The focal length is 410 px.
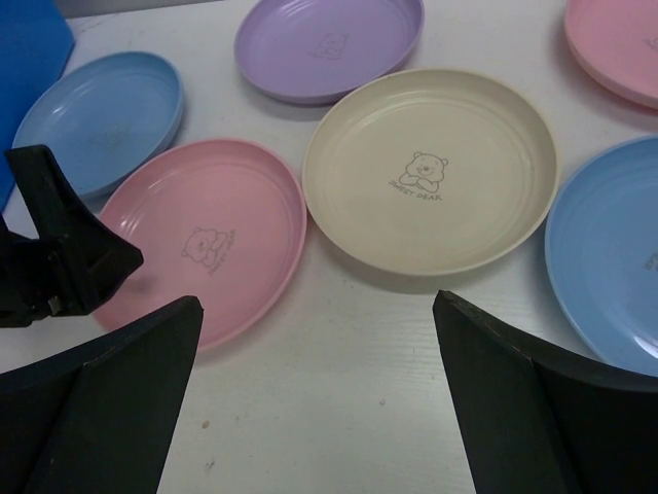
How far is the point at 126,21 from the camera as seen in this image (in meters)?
0.55

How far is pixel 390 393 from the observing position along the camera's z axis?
0.28 meters

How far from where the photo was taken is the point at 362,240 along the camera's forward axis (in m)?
0.33

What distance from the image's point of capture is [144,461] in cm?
10.4

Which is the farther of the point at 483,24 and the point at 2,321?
the point at 483,24

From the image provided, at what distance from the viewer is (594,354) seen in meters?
0.26

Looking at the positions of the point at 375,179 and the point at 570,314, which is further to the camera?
the point at 375,179

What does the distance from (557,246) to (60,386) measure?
0.973ft

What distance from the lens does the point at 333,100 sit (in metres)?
0.39

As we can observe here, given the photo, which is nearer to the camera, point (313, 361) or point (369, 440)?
point (369, 440)

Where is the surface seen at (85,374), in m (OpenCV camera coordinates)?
(-0.049, 0.025, 0.080)

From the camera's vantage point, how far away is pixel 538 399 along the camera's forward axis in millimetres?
74

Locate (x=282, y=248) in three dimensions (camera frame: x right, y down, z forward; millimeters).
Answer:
(-41, -1, 342)

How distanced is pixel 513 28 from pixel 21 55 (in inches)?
20.88

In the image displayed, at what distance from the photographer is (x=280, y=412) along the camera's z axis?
0.29 meters

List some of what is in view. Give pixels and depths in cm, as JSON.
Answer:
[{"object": "round cream plate", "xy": [432, 170], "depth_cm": 34.4}]

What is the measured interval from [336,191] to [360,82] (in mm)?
128

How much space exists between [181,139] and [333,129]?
0.17m
